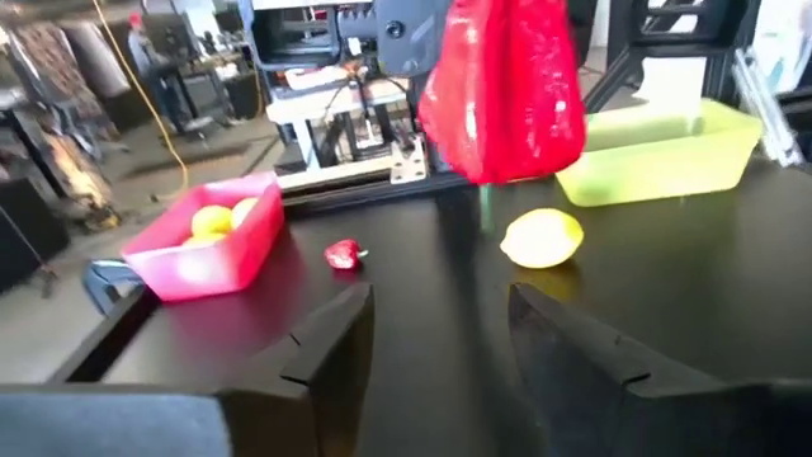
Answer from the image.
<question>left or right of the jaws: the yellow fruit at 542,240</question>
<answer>right</answer>
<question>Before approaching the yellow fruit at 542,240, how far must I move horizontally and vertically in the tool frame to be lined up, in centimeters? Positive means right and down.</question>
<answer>(+10.6, +7.4)</answer>
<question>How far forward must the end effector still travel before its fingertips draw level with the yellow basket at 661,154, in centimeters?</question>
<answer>31.0</answer>
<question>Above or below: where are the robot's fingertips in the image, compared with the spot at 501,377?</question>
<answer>above</answer>
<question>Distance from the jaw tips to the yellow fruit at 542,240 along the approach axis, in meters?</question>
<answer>0.238</answer>
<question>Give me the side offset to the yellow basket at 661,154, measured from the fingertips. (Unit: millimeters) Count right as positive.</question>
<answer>+239</answer>
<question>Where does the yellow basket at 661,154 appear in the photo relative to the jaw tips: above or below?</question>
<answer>above</answer>
